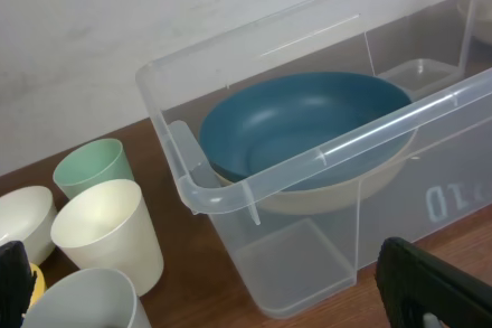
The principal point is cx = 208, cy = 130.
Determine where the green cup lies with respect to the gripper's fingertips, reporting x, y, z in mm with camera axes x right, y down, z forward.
(-117, -11, 305)
